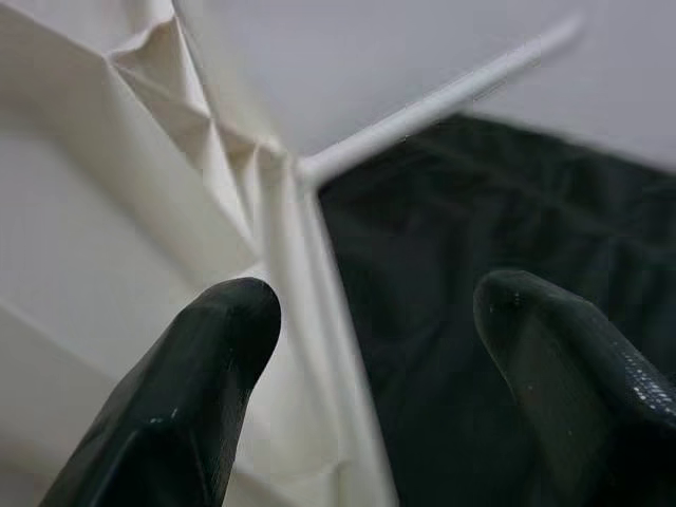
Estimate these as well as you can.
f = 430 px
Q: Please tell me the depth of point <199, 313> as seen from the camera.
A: It's roughly 0.073 meters from the lens.
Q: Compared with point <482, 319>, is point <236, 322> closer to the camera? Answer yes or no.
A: yes
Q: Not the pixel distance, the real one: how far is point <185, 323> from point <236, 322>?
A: About 0.008 meters apart.
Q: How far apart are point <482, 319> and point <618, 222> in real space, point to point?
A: approx 0.288 meters
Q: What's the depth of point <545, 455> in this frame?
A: Around 0.075 meters.
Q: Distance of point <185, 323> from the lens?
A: About 0.070 meters.
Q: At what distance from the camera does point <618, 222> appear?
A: 0.324 meters from the camera.
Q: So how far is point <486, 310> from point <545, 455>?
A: My estimate is 0.032 meters.
